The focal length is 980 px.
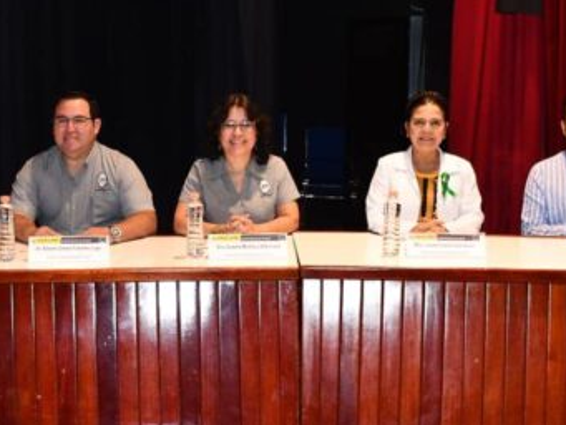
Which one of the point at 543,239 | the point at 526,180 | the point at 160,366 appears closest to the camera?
the point at 160,366

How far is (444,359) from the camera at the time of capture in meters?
2.53

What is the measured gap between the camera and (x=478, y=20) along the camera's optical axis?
150 inches

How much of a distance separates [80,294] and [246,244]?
46 centimetres

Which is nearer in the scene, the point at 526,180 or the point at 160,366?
the point at 160,366

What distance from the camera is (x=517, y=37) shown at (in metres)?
3.93

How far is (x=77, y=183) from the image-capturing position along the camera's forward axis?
3.37 metres

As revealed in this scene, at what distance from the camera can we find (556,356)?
2.52 meters

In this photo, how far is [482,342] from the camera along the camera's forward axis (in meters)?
2.53

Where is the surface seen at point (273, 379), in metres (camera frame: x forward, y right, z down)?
(2.52, -0.03, 0.43)

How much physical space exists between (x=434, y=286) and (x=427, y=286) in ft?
0.05

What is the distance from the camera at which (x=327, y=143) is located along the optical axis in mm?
4096

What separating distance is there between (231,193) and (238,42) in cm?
67

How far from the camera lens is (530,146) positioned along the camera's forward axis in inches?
155

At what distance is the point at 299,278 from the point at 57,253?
64 centimetres

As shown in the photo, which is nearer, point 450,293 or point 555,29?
point 450,293

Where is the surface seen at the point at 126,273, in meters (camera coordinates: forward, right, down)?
(2.46, -0.40, 0.15)

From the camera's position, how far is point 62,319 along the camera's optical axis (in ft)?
8.07

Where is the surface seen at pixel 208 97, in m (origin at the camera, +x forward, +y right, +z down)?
(3.79, -0.29, -0.45)

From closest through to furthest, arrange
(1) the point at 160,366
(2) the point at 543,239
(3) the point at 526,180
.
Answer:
(1) the point at 160,366 → (2) the point at 543,239 → (3) the point at 526,180

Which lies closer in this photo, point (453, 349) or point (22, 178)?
point (453, 349)

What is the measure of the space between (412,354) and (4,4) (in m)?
2.19

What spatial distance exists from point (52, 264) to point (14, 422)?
1.36ft
